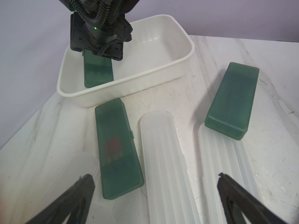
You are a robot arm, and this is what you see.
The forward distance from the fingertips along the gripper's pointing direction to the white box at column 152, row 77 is 25.3 cm.
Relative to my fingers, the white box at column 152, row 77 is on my left.
